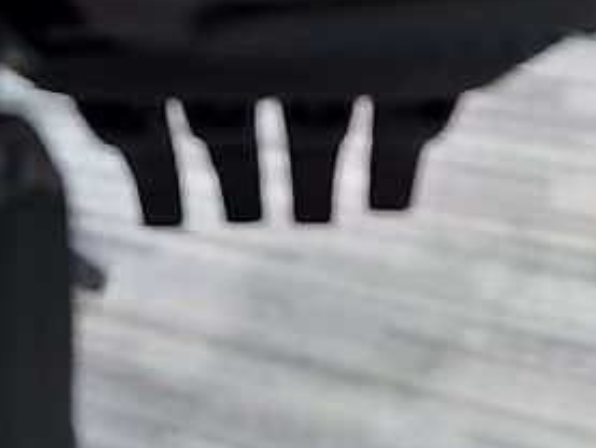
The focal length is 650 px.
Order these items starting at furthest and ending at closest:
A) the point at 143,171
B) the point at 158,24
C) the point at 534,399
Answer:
the point at 534,399 > the point at 143,171 > the point at 158,24

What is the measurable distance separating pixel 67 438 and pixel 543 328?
0.467 metres

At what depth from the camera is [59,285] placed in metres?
0.124

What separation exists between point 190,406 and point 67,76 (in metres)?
0.489

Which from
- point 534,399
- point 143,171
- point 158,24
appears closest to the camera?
point 158,24

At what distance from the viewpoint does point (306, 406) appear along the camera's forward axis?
56.5 centimetres

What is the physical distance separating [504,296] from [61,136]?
48.9cm

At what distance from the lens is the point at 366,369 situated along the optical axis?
1.861 ft

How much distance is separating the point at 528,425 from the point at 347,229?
230 mm

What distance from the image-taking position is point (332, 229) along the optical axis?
0.619m

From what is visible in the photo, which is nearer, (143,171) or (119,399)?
(143,171)

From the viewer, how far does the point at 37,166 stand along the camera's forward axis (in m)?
0.150

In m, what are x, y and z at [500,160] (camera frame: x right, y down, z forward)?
(0.191, -0.060, 0.611)

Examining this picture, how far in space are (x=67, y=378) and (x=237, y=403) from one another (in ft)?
1.473

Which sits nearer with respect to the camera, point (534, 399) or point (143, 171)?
point (143, 171)

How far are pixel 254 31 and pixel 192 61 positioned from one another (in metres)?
0.016

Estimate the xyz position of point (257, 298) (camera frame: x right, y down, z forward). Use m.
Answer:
(-0.039, 0.070, 0.609)

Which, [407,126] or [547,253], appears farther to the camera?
[547,253]

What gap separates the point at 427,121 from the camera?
0.174 metres

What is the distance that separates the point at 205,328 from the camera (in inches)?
23.89

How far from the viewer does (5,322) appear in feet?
0.480

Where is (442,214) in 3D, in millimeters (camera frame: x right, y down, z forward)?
(134, -9, 604)

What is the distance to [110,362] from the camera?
0.612m
